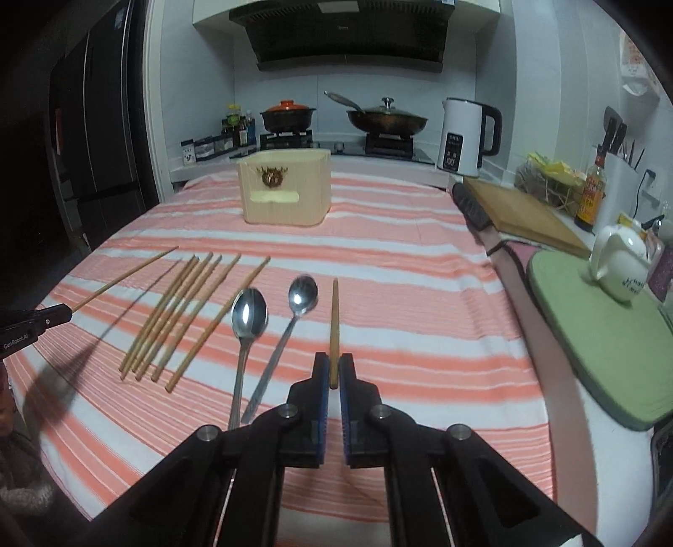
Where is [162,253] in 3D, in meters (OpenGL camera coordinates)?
(-0.314, 0.070, -0.401)

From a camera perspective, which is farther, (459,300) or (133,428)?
(459,300)

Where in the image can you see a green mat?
(597, 337)

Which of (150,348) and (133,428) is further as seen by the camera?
(150,348)

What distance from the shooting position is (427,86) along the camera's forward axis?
888 millimetres

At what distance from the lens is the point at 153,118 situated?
24.51 inches

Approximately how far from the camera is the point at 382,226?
0.455m

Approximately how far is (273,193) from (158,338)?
1.013 ft

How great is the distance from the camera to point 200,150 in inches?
33.99

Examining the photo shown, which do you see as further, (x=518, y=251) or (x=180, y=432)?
(x=518, y=251)

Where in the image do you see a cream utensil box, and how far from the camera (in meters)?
[284,191], 0.424 meters

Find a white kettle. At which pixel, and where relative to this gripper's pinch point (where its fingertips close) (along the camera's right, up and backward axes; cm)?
[463,138], offset (37.3, 47.1, -44.5)

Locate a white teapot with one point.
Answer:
(623,260)

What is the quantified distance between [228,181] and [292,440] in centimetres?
84.4

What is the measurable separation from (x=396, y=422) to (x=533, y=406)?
0.207 metres

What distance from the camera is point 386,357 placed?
237 millimetres

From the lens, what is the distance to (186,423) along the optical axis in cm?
17.4

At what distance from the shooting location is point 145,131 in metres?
0.640

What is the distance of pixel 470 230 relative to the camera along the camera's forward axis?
445mm

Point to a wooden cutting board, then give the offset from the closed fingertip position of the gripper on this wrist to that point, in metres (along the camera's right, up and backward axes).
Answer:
(522, 214), offset (0.344, 0.176, -0.232)

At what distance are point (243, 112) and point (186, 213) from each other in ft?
3.229

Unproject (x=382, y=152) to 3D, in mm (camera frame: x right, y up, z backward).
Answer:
(187, 510, -841)
